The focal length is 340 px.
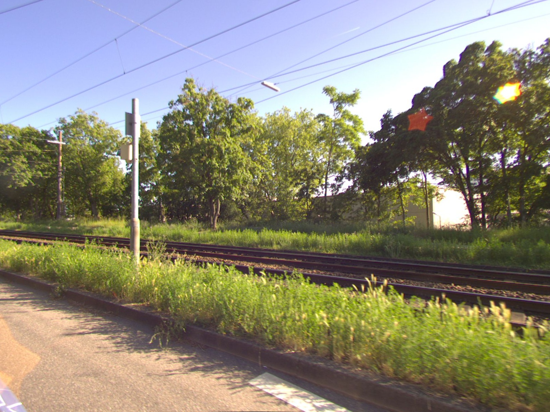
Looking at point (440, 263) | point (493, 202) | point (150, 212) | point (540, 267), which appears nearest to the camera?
point (540, 267)

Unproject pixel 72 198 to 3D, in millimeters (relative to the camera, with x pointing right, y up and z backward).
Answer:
(-26670, 891, -43944)

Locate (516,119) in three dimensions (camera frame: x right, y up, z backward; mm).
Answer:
(11942, 4173, -17617)

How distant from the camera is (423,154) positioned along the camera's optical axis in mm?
21960

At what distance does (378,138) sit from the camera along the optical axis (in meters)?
24.8

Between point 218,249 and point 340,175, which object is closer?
point 218,249

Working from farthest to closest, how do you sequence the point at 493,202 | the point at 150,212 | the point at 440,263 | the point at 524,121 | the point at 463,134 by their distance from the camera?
the point at 150,212 → the point at 463,134 → the point at 493,202 → the point at 524,121 → the point at 440,263

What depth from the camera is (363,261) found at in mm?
10808

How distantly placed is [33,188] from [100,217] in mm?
11074

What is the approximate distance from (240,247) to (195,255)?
186 centimetres

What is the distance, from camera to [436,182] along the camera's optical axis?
28.5m

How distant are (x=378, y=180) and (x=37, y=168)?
139ft

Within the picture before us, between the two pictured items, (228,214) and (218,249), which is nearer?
(218,249)

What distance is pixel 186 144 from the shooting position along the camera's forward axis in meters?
22.4

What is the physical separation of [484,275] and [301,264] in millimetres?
4870

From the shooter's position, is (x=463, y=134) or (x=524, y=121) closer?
(x=524, y=121)

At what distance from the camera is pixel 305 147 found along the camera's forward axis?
145ft

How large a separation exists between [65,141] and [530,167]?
48961 millimetres

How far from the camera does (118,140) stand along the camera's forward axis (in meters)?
45.3

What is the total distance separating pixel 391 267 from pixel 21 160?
45.6 meters

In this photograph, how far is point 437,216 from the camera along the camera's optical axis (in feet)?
123

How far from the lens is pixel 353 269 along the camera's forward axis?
9.96m

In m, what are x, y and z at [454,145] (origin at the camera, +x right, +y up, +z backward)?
(12.23, 4.03, -23.99)
